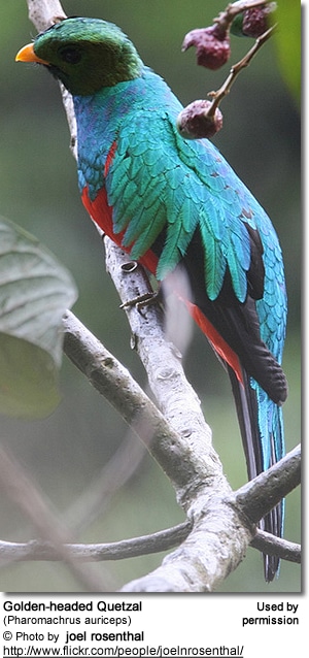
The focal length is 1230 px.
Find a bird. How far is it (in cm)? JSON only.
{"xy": [180, 219], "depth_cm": 70.7}
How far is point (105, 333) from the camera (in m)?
0.755
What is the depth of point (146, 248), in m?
0.719
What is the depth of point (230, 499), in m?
0.564
